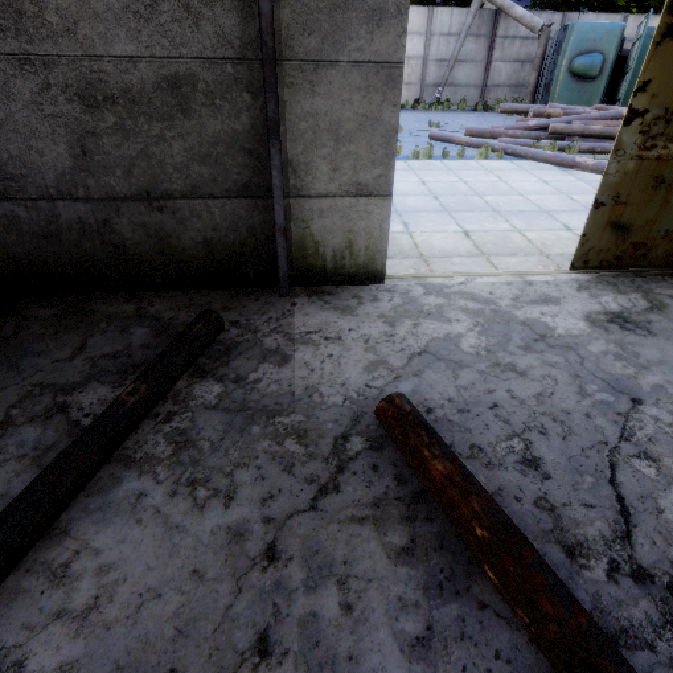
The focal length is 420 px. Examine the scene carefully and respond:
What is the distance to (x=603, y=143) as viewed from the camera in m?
12.0

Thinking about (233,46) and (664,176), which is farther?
(664,176)

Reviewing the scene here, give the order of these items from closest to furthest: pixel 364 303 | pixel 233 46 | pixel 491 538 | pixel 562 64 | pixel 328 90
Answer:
1. pixel 491 538
2. pixel 233 46
3. pixel 328 90
4. pixel 364 303
5. pixel 562 64

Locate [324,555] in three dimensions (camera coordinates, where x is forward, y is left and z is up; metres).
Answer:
(2.76, 0.07, -1.42)

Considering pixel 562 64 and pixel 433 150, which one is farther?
pixel 562 64

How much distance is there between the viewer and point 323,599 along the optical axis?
2554 mm

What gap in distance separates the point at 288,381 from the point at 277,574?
1.77m

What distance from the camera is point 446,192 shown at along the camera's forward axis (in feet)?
30.3

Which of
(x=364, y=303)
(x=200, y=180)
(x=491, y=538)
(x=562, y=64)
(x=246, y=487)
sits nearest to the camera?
(x=491, y=538)

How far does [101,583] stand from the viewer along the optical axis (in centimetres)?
263

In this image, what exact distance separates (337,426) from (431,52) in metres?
20.2

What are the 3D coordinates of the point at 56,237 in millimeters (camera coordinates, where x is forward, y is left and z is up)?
(4921, 3213, 1142)

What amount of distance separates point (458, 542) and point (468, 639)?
1.81 ft

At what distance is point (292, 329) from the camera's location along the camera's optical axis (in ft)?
15.7

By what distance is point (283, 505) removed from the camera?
3.04m

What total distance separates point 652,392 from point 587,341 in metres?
0.84

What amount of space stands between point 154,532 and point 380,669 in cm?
164

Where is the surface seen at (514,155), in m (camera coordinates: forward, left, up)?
(11.81, -5.08, 5.15)

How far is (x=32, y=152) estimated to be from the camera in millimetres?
4381

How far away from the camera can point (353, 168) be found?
186 inches

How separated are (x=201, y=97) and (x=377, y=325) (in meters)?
2.97

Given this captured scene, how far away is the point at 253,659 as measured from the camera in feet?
7.61

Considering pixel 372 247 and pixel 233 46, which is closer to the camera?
pixel 233 46
